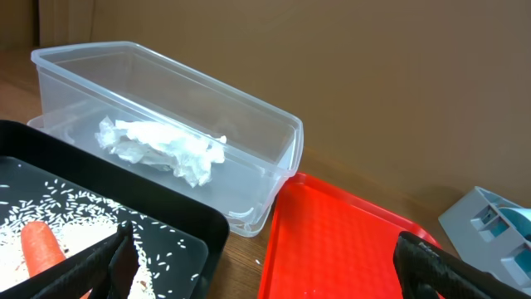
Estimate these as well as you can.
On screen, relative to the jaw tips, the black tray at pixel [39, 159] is higher.
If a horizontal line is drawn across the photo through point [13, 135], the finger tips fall below it.
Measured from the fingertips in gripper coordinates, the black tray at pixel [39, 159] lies 24.6 cm to the left, 6.4 cm down and 18.4 cm forward.
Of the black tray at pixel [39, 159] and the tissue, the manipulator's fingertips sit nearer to the tissue.
